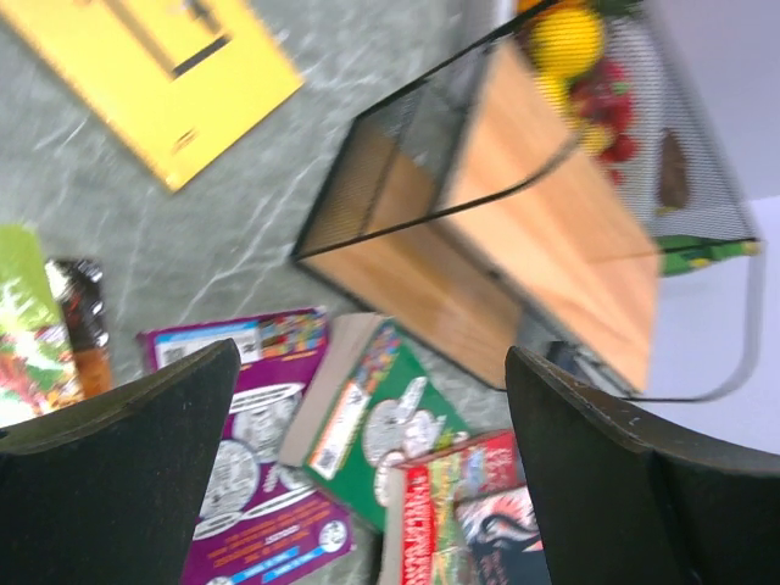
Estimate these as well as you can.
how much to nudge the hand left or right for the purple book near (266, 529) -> 81 mm left.
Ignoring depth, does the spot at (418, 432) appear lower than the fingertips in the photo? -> Yes.
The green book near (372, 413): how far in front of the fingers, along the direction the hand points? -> Approx. 85 mm.
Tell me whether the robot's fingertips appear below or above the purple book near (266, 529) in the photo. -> Above.
